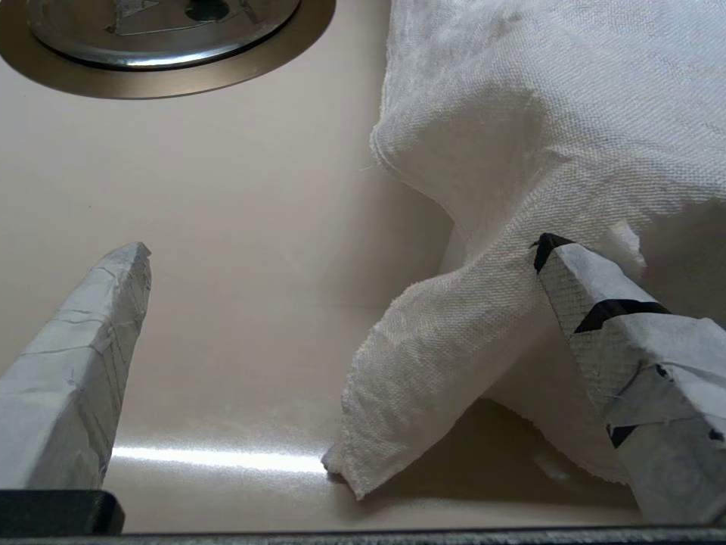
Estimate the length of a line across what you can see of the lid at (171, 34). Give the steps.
Real span ≈ 17.8 cm
Edges: (35, 34), (269, 34)
Span in pixels = 269 − 35 = 234 px
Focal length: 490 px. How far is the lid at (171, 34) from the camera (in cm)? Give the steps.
Depth = focal length × real span / span in pixels = 490 × 17.8 / 234 = 37.3 cm
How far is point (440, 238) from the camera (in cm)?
26.1
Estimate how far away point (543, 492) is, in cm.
18.9
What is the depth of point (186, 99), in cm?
33.2
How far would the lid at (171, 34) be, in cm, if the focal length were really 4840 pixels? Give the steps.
Depth = focal length × real span / span in pixels = 4840 × 17.8 / 234 = 368.2 cm
